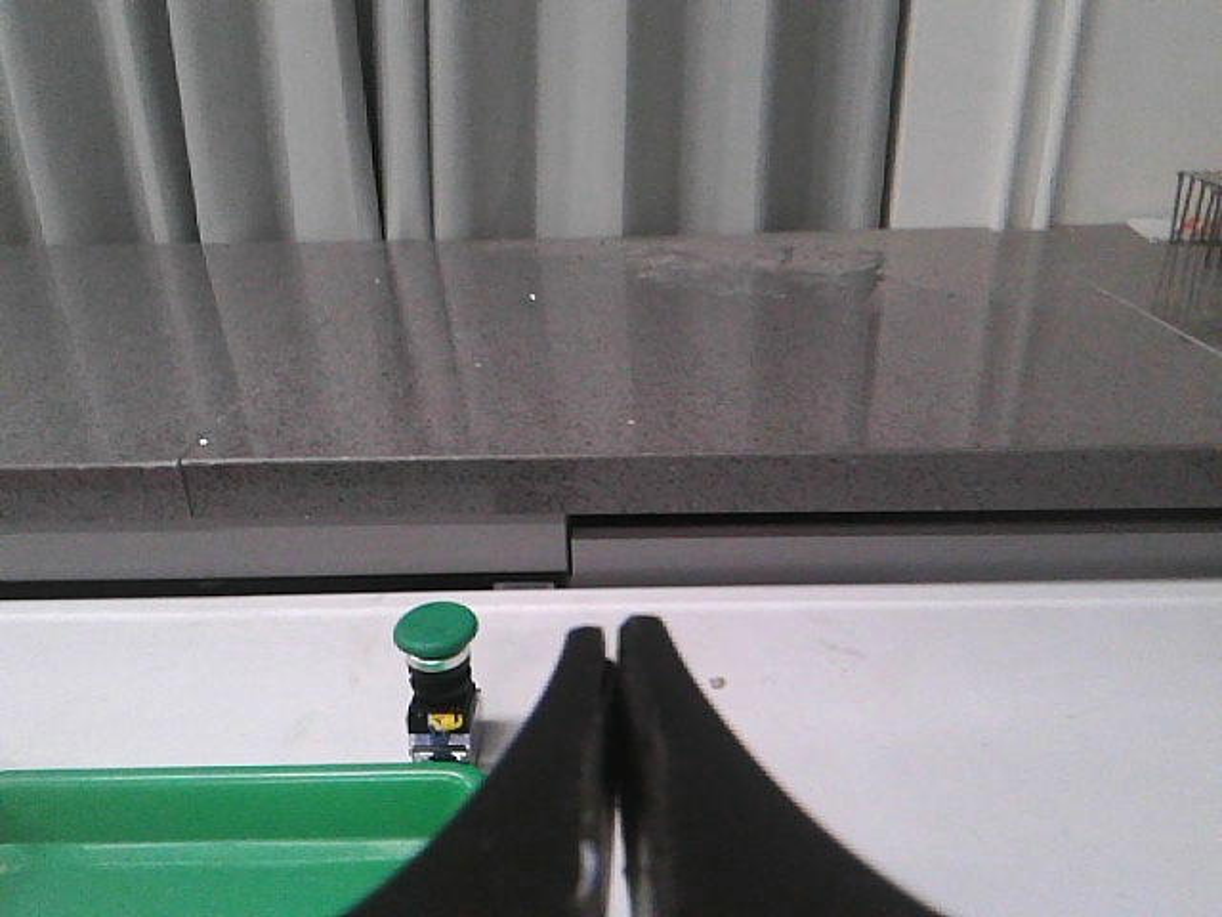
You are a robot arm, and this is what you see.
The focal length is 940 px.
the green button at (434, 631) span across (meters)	0.038
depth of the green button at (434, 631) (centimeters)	42.9
